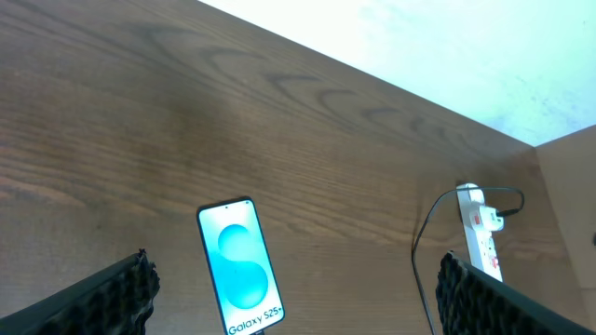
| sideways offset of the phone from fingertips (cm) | left 7 |
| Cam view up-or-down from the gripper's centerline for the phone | down |
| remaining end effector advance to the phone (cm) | 20 |
